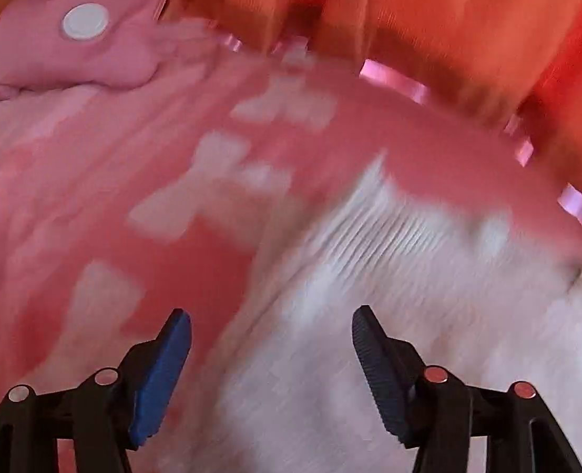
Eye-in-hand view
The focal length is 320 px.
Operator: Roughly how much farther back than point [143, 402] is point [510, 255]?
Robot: approx. 16.3 centimeters
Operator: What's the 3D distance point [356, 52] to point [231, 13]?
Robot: approx. 15.6 centimeters
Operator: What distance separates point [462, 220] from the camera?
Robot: approx. 23.9 centimeters
